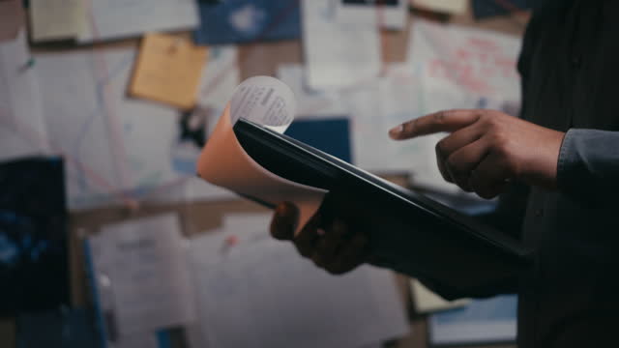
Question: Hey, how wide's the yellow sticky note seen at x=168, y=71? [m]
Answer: 0.115m

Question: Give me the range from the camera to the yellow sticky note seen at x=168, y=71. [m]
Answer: 0.817m

